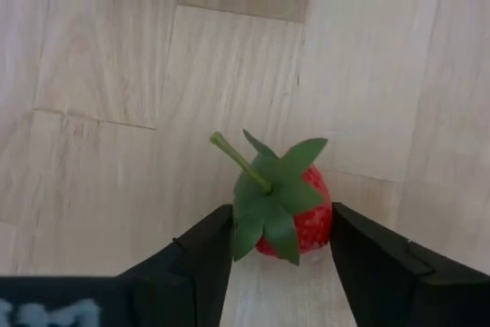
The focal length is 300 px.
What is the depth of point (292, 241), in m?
0.082
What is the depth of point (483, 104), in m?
0.108
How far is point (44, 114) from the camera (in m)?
0.108
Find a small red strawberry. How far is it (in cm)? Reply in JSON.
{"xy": [281, 217], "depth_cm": 8.3}
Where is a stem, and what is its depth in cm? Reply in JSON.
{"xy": [259, 180], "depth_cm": 8.8}
